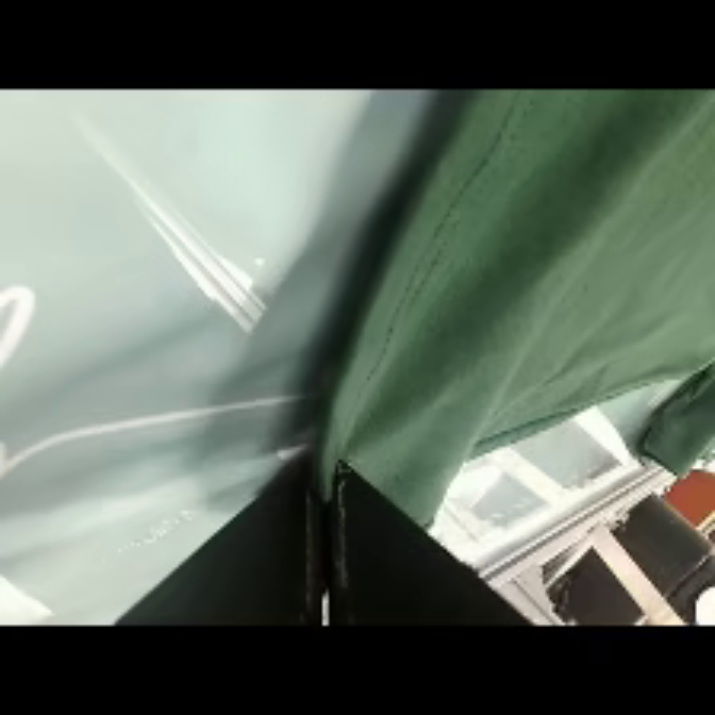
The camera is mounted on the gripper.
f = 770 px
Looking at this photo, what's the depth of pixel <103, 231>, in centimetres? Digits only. 9.4
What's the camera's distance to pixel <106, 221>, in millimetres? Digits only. 93
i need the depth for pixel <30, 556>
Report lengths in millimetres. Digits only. 135
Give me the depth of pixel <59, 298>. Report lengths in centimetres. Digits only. 9.7
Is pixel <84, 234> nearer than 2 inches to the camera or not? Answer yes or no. No.
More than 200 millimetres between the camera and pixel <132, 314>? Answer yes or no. No.
